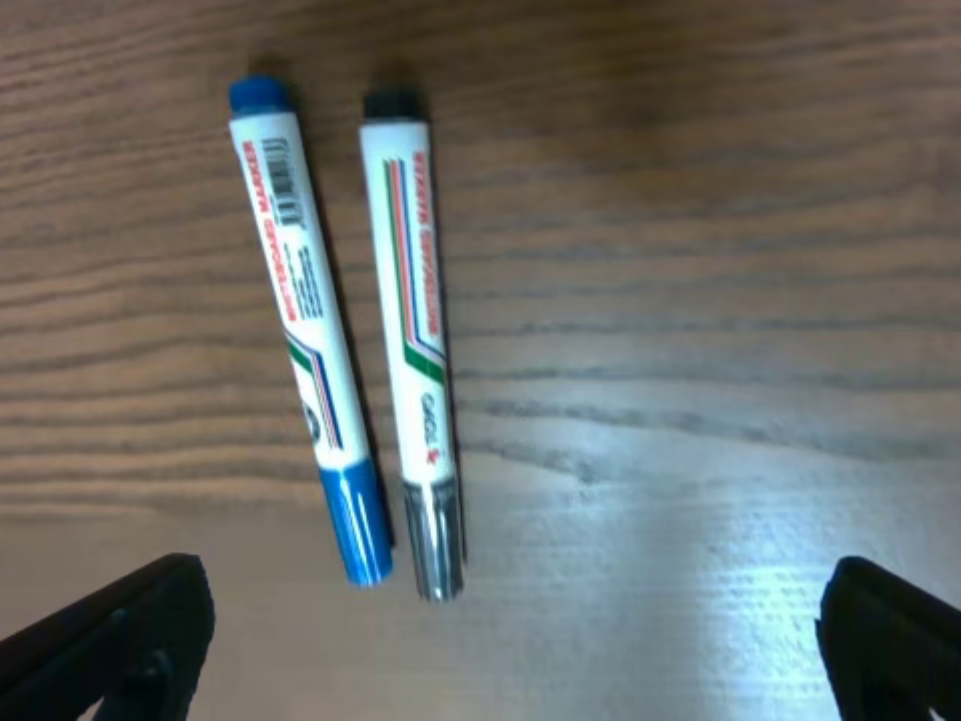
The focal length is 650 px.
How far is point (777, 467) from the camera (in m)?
0.17
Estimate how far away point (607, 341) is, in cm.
17.1
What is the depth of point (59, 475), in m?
0.21
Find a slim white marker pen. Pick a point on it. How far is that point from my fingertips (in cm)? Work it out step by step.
Where the fingertips would meet: pixel (503, 591), depth ≈ 9.5 cm
Slim white marker pen: pixel (395, 131), depth ≈ 14.7 cm
Forward = object depth - fingertip depth = 14.7 - 9.5 = 5.2 cm
Right of the fingertips ≈ -2.5 cm
Down from the fingertips ≈ -8.6 cm
Total distance = sqrt(forward^2 + right^2 + down^2) = sqrt(5.2^2 + (-2.5)^2 + (-8.6)^2) = 10.4 cm
